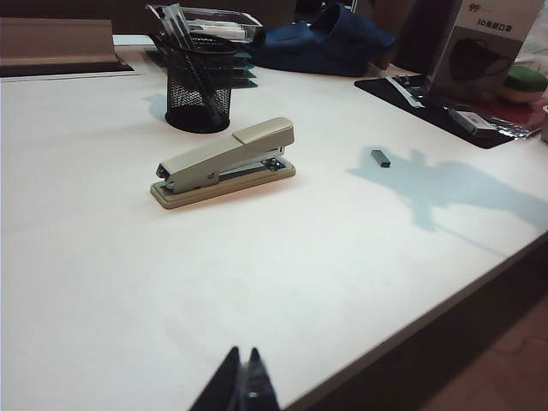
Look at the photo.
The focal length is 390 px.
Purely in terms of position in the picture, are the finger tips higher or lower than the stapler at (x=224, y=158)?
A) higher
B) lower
B
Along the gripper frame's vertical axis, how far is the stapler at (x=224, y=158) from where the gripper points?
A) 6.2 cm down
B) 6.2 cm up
A
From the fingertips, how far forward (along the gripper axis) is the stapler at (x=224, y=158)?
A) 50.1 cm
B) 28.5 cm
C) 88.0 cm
B
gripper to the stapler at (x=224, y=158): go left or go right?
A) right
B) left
B
